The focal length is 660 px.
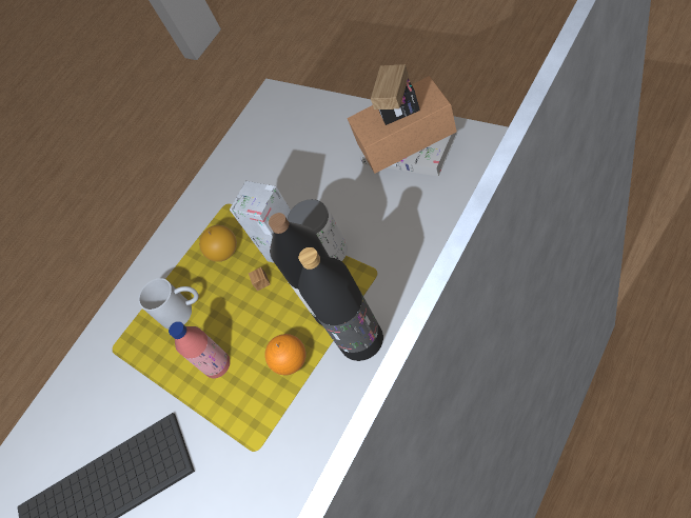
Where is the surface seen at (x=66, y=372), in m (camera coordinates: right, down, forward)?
(-0.612, 0.248, 1.425)

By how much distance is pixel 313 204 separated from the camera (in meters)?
1.288

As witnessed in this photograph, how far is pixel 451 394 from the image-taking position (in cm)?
76.6

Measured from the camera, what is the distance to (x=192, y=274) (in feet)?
4.815

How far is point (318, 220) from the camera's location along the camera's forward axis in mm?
1264

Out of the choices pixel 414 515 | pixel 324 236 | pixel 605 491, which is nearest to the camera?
pixel 414 515

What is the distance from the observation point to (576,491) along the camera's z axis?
1762mm

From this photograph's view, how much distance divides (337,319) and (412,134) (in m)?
0.484

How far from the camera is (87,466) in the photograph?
1266 millimetres

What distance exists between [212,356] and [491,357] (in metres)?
0.593

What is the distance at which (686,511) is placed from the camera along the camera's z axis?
1.670 metres

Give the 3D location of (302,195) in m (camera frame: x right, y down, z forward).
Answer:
(-0.097, -0.145, 1.496)

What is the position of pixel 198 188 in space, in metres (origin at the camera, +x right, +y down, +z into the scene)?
(-0.360, -0.172, 1.604)

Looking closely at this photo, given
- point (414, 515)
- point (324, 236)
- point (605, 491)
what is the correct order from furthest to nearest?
point (605, 491)
point (324, 236)
point (414, 515)

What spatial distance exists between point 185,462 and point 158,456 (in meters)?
0.061

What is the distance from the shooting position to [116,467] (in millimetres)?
1248

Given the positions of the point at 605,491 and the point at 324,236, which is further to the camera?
the point at 605,491

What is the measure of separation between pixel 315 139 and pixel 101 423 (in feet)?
2.609

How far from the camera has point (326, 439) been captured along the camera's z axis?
117.7 cm

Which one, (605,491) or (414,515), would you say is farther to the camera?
(605,491)

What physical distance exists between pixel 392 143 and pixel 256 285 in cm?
41.1

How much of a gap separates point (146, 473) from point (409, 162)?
0.819 m
